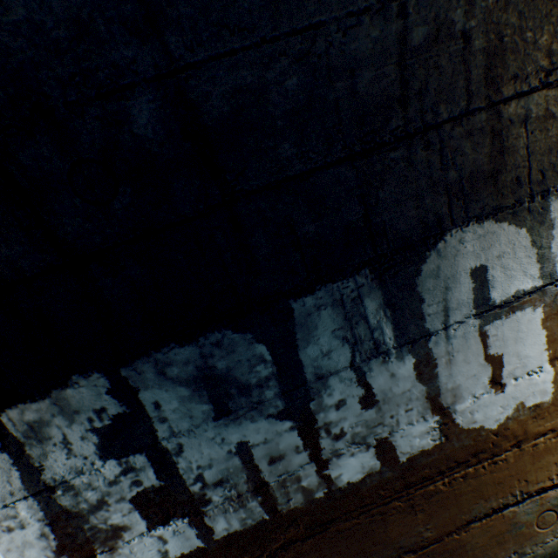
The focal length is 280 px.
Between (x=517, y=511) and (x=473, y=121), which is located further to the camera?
(x=517, y=511)

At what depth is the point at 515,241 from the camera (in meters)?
0.98

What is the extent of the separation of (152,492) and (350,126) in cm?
139

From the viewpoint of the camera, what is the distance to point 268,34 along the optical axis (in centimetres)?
67

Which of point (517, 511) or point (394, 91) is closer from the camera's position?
point (394, 91)

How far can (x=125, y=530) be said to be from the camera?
1.02 metres

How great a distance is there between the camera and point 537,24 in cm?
79

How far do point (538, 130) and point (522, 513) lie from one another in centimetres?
162

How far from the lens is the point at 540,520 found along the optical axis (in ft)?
4.27

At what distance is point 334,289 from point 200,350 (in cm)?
49

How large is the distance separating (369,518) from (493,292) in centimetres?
104

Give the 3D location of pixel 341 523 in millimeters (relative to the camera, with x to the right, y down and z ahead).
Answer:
(257, 1007, 1148)

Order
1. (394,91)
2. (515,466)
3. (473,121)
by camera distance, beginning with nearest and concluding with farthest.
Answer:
(394,91) < (473,121) < (515,466)

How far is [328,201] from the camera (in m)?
0.86

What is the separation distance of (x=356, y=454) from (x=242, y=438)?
1.48 feet

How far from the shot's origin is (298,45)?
691 millimetres

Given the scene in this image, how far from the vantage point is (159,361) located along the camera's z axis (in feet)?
2.98

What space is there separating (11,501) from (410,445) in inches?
56.6

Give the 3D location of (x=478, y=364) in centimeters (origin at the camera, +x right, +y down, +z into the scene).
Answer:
(76, 33, 107)

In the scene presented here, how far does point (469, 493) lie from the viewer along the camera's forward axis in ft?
3.96

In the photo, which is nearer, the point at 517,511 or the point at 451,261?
the point at 451,261

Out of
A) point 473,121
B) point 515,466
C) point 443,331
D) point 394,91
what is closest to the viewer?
point 394,91

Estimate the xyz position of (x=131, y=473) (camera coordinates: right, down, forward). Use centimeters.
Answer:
(-52, 68, 98)
